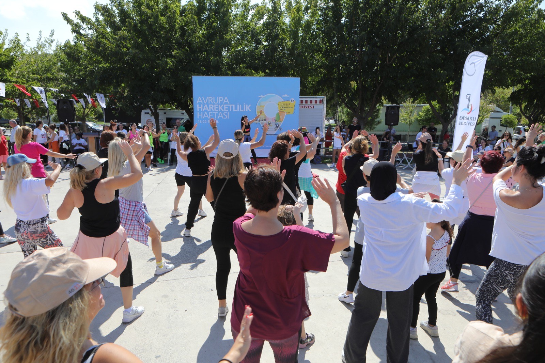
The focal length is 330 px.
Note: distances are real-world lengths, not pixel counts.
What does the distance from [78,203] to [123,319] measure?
4.20 feet

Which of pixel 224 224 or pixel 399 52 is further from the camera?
pixel 399 52

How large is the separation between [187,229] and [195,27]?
14412 millimetres

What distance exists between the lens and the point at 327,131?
15758 millimetres

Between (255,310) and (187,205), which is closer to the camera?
(255,310)

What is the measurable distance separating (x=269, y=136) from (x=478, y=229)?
397 inches

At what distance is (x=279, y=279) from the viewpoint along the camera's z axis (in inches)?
73.8

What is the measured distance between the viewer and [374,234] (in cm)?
252

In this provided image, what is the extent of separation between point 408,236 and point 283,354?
3.89 ft

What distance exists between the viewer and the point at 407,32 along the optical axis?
1634cm

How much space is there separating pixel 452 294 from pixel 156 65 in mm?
16718

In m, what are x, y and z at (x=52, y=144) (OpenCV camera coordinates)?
(-8.41, -1.40, 12.65)

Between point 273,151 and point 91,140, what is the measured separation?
1180cm

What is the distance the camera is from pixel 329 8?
17219 mm

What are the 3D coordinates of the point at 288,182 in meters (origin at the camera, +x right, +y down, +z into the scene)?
(0.23, 0.01, 4.72)

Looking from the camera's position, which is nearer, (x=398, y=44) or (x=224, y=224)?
(x=224, y=224)

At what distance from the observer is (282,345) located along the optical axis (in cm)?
202

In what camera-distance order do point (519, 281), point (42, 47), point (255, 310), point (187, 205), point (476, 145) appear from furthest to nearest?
point (42, 47) > point (476, 145) > point (187, 205) > point (255, 310) > point (519, 281)

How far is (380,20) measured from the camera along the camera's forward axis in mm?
16750

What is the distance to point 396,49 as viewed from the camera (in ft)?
55.5

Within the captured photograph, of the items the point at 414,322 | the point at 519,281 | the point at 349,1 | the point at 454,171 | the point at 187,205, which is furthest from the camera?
the point at 349,1

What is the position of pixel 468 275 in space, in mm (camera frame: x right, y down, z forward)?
(2662, 1277, 4484)

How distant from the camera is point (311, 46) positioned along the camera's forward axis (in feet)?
58.5
